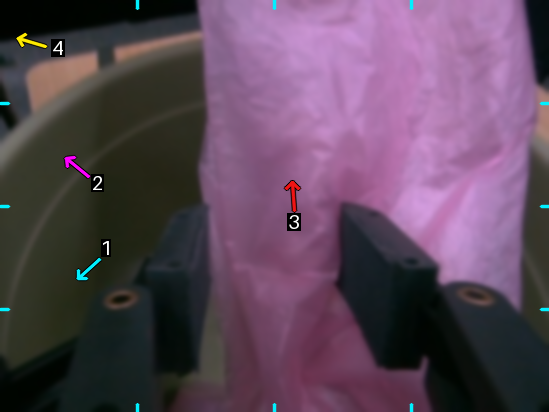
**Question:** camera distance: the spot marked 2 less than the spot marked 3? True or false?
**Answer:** false

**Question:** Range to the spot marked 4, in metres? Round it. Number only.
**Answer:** 1.24

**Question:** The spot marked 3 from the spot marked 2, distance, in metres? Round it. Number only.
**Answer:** 0.10

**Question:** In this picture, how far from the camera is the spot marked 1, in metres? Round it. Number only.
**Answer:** 0.16

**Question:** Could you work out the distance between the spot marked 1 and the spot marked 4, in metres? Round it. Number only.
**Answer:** 1.49

